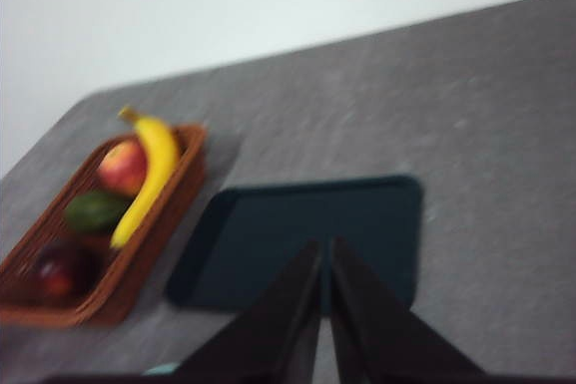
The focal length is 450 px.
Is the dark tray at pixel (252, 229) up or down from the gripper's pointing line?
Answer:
The gripper should go down.
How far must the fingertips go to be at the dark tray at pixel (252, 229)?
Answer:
I'd put it at 15.7 inches.
